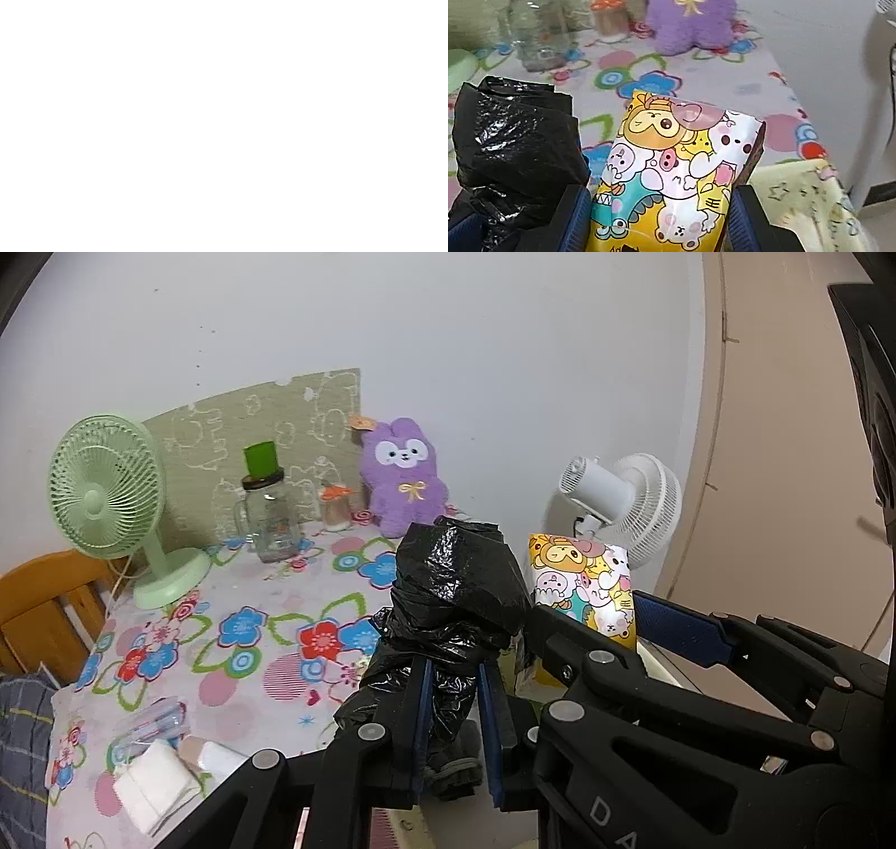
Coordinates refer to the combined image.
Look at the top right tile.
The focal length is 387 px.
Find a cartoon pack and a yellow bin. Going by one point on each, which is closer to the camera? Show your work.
Cartoon pack: pixel (672, 190), depth ≈ 11.7 cm
Yellow bin: pixel (826, 209), depth ≈ 21.4 cm
Comparison: 11.7 < 21.4
Answer: cartoon pack
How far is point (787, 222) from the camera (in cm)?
22.0
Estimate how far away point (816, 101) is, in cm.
82.5
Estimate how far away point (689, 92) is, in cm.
48.6
